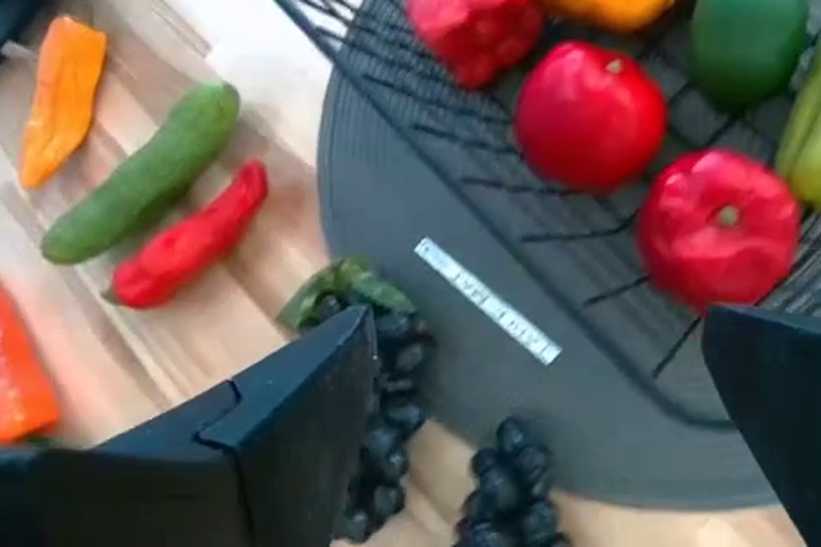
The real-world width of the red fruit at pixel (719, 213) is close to 6.1 centimetres.
